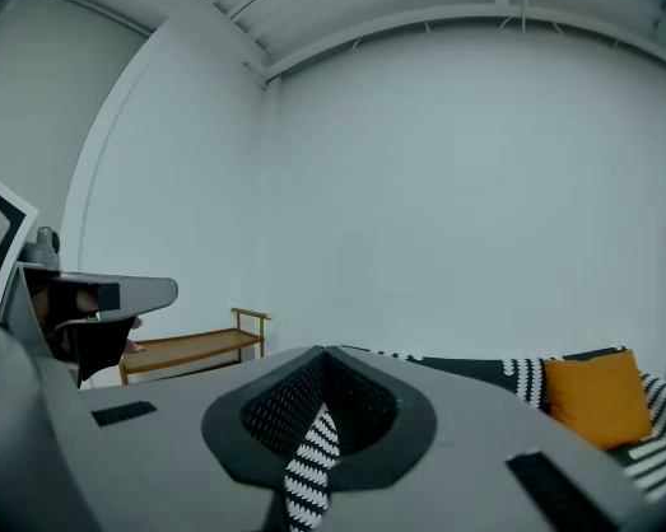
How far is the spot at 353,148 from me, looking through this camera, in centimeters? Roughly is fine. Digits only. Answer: 102
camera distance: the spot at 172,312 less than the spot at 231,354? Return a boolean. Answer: true
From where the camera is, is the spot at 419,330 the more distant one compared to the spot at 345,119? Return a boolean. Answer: false
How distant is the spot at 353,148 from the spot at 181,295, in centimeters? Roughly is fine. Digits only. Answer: 129
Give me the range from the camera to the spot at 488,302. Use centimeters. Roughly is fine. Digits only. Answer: 69
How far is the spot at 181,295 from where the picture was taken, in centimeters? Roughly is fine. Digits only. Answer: 88
